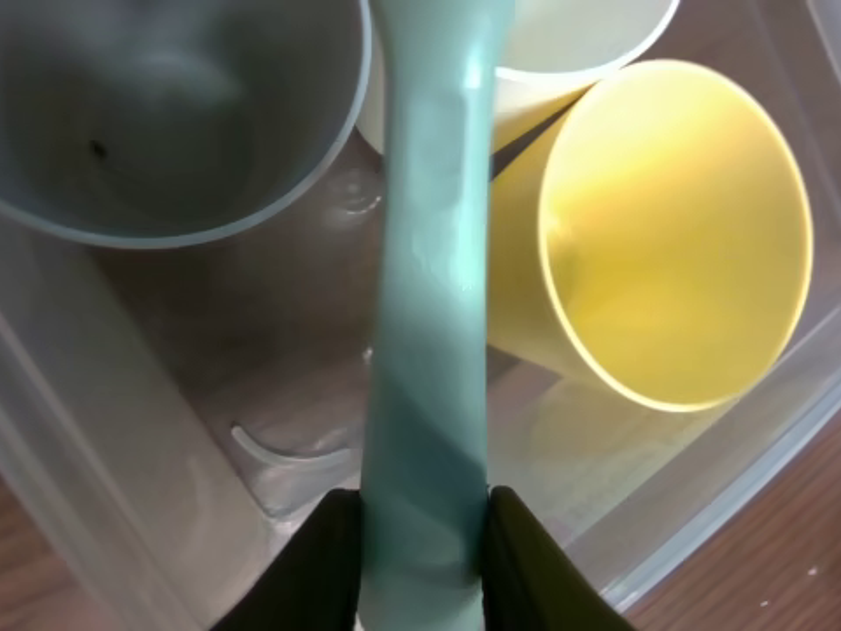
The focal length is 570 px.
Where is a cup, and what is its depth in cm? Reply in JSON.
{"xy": [650, 221], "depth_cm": 16.5}
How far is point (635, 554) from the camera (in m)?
0.222
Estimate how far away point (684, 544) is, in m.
0.229
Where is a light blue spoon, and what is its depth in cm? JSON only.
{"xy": [424, 488], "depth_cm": 8.4}
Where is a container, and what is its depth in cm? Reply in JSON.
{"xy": [128, 367], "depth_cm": 16.9}
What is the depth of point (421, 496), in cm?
8.4
